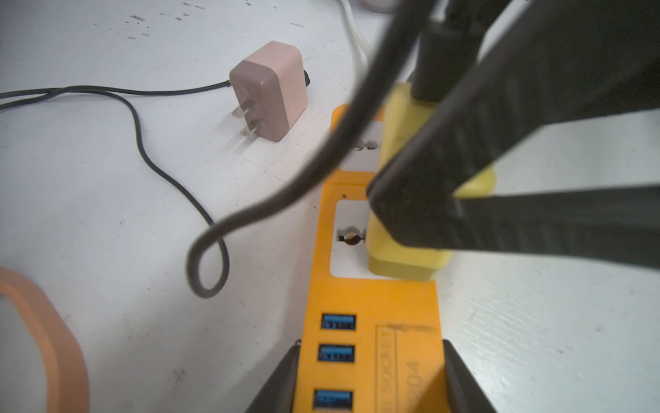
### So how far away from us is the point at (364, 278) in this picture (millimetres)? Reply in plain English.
The estimated depth of the point at (364, 278) from the camera is 95 millimetres.

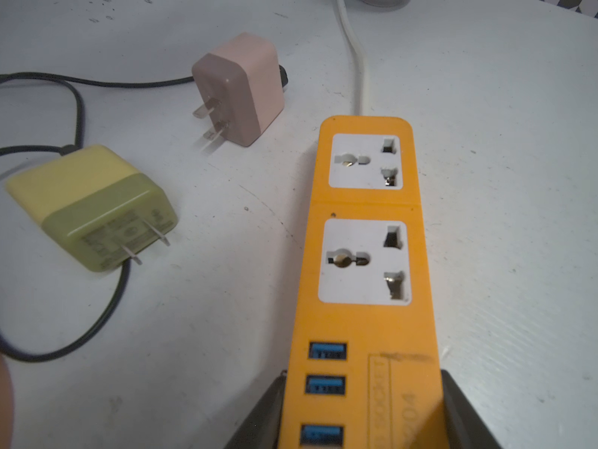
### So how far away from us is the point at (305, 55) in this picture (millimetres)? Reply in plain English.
The estimated depth of the point at (305, 55) from the camera is 212 millimetres.

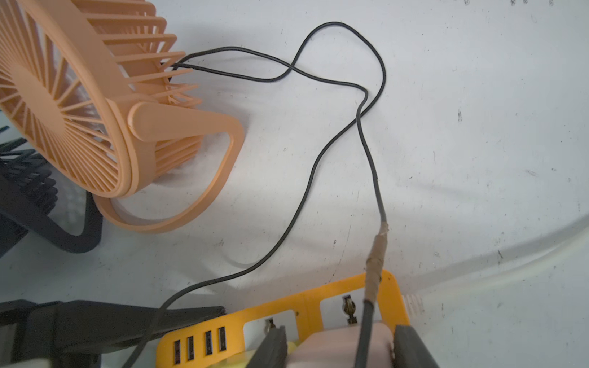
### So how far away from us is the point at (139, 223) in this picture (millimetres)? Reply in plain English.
The estimated depth of the point at (139, 223) from the camera is 226 millimetres.

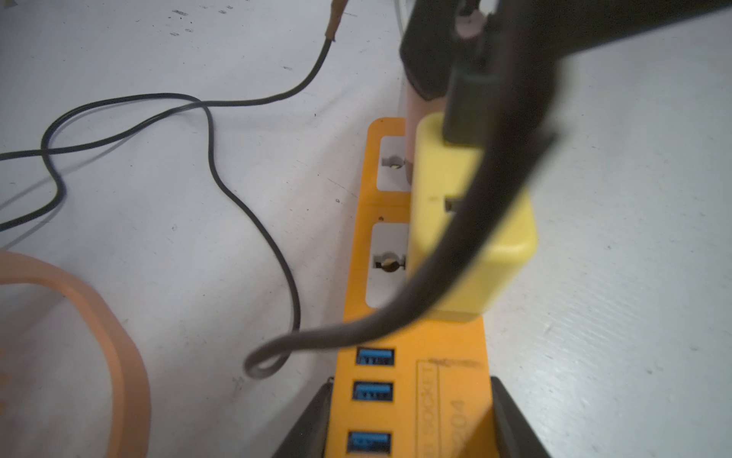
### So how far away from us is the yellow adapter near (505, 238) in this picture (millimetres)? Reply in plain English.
The estimated depth of the yellow adapter near (505, 238) from the camera is 64 millimetres.

